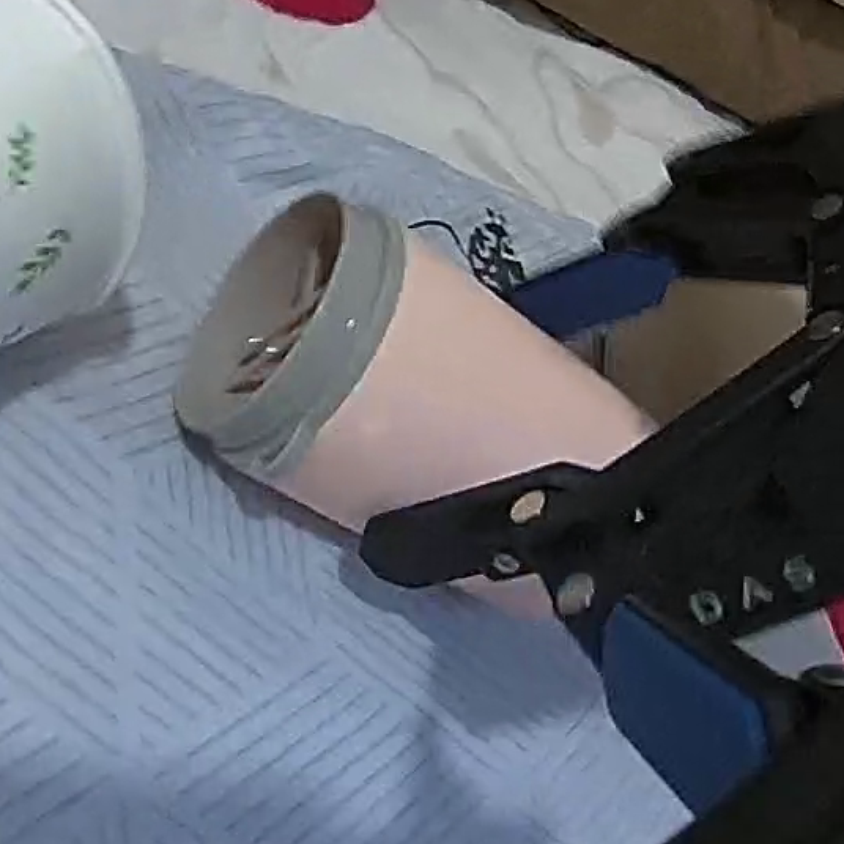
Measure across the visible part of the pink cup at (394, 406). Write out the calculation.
Real size ≈ 5.8 cm
Endpoints: (311, 510), (488, 290)
Size in pixels = sqrt((488 - 311)^2 + (510 - 290)^2) = 282 px
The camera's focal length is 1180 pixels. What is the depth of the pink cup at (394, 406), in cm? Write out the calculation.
Depth = focal length * real size / size in pixels = 1180 * 5.8 / 282 = 24.3 cm
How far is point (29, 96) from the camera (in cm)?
18.6
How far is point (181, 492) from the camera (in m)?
0.25
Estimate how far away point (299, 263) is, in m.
0.24
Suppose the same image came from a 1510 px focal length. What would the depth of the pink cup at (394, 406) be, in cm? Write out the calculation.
Depth = focal length * real size / size in pixels = 1510 * 5.8 / 282 = 31.1 cm
